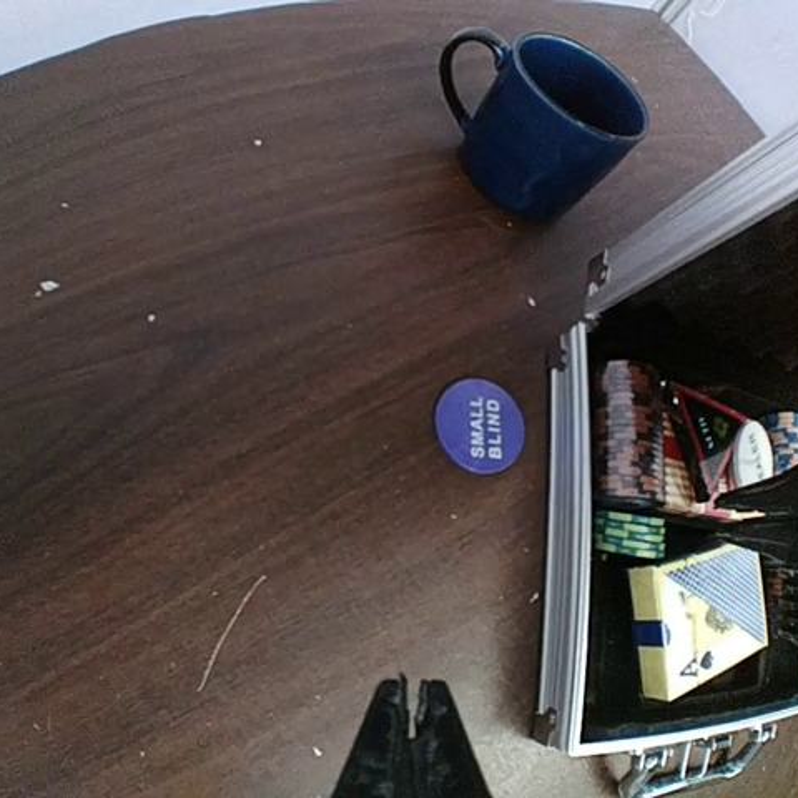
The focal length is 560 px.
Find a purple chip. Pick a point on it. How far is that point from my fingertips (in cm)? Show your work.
Where the fingertips would meet: pixel (412, 706), depth: about 9.3 cm
Purple chip: pixel (479, 419), depth: about 26.6 cm
Forward = object depth - fingertip depth = 26.6 - 9.3 = 17.3 cm
Right of the fingertips: about 3.4 cm
Down from the fingertips: about -5.1 cm
Straight-line distance = sqrt(forward^2 + right^2 + down^2) = sqrt(17.3^2 + 3.4^2 + (-5.1)^2) = 18.4 cm
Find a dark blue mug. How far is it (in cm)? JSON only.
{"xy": [556, 120], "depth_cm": 24.7}
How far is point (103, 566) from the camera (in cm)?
19.5
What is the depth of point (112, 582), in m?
0.195
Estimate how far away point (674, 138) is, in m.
0.431
